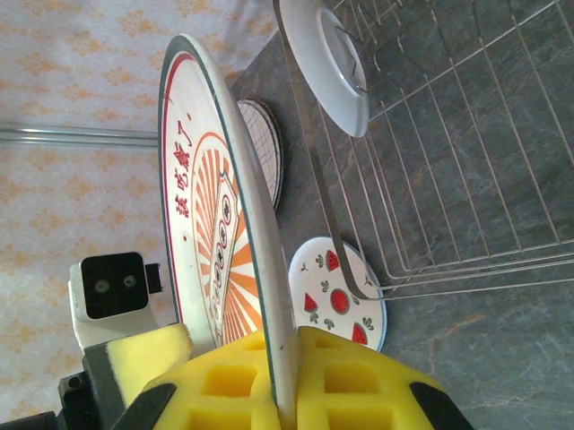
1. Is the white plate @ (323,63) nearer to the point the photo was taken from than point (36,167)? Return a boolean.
true
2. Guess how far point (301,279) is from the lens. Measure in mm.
594 millimetres, roughly.
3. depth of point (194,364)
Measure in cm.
Approximately 7 centimetres.
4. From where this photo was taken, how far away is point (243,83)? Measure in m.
0.72 metres.
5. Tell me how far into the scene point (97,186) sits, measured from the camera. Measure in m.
I'd estimate 0.79 metres.
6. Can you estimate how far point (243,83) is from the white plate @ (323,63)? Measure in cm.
approx 42 centimetres
